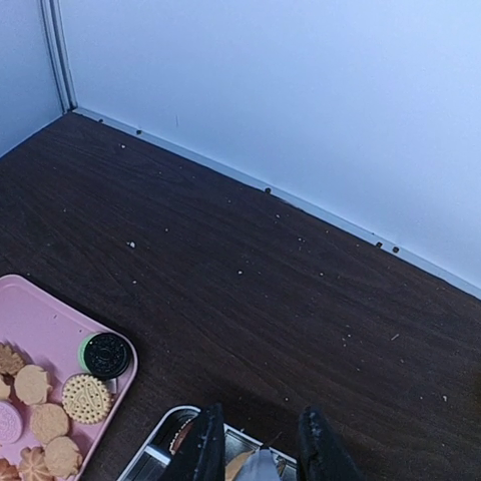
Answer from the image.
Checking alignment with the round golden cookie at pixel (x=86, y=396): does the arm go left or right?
left

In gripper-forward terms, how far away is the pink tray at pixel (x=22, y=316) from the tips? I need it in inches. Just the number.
7.6

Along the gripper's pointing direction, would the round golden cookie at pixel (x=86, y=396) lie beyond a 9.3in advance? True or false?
false

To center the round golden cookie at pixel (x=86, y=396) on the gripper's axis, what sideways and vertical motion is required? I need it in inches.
left 6.2, then down 6.0

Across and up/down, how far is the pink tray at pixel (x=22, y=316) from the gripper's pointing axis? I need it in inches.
left 10.5, then down 4.8

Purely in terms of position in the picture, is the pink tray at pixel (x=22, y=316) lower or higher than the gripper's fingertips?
higher

